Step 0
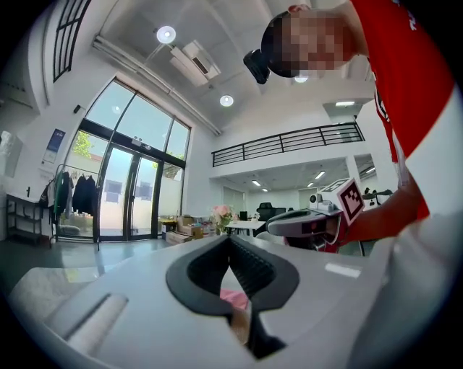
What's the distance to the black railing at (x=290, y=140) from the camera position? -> 3.61 meters
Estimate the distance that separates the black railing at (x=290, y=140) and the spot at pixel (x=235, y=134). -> 2.48 meters
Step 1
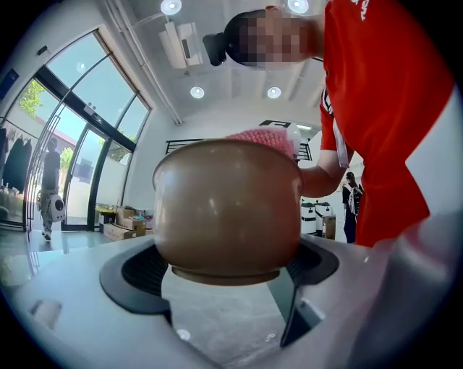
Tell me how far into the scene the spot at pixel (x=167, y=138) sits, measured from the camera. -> 4.35 meters
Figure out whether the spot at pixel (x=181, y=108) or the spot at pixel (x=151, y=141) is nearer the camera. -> The spot at pixel (x=151, y=141)
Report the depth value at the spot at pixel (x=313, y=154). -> 3.90 meters
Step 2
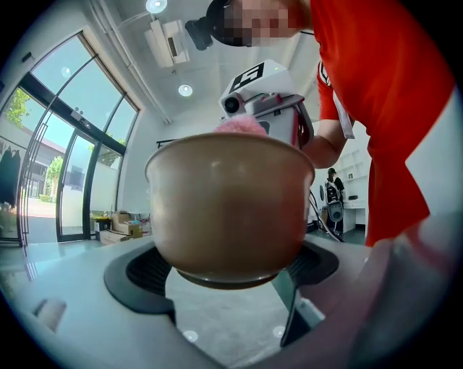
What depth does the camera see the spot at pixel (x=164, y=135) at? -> 4.36 meters
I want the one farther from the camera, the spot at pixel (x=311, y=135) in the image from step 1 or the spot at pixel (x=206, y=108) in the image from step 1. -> The spot at pixel (x=311, y=135) in the image from step 1
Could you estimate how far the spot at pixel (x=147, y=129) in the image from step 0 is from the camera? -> 2.82 meters
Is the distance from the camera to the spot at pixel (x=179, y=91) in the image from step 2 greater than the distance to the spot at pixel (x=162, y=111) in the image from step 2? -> No
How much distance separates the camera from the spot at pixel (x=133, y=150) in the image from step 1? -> 2.89 meters
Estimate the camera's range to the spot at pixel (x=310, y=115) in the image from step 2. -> 4.67 meters
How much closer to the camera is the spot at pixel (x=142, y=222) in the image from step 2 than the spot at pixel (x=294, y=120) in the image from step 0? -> 1.17 meters
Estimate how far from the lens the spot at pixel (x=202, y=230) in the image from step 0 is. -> 3.16 meters
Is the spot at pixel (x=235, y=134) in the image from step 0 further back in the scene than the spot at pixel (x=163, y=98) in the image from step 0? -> Yes
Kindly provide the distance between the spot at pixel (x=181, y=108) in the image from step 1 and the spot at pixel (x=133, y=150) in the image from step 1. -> 3.50 meters
